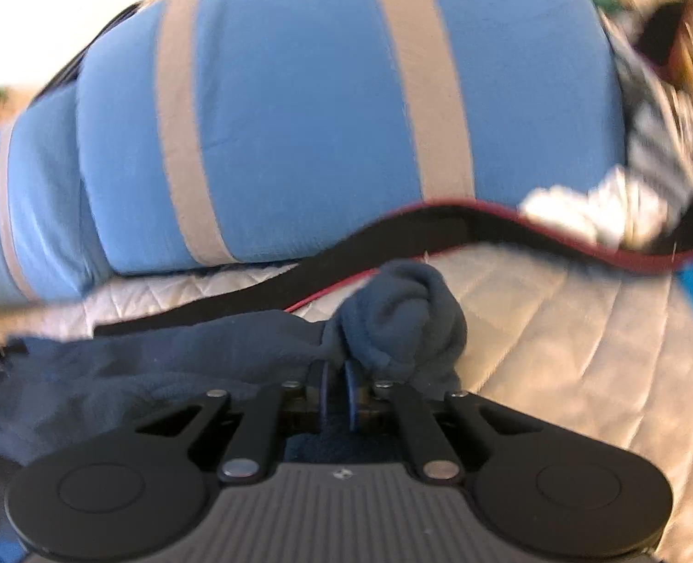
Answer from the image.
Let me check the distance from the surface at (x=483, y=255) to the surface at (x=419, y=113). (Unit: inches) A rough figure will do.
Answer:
5 in
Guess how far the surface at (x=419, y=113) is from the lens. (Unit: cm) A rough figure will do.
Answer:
22 cm
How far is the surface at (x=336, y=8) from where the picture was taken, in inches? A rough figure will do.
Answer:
8 in
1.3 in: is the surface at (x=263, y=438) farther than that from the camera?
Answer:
yes
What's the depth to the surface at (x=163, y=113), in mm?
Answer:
249 mm
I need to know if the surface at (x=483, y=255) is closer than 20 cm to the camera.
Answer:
no
